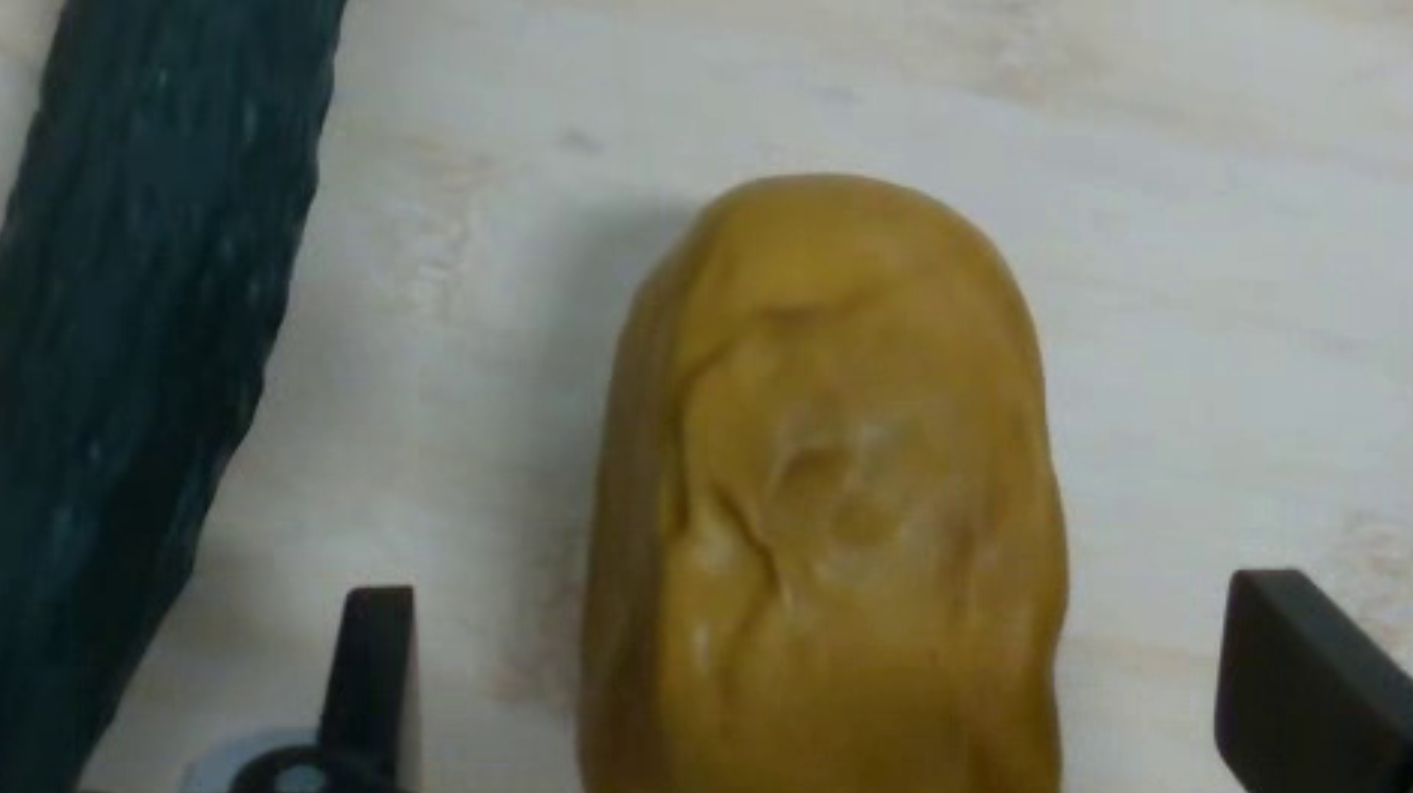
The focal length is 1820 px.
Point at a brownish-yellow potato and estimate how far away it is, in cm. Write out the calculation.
Pixel: (827, 541)
Edge pixels: (589, 553), (1068, 553)
Apparent size = 1068 - 589 = 479 px
True size ≈ 5.3 cm
Depth = focal length · true size / apparent size = 1820 · 5.3 / 479 = 20.1 cm
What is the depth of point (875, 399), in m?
0.192
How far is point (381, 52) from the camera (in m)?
0.245
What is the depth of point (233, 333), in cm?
21.0
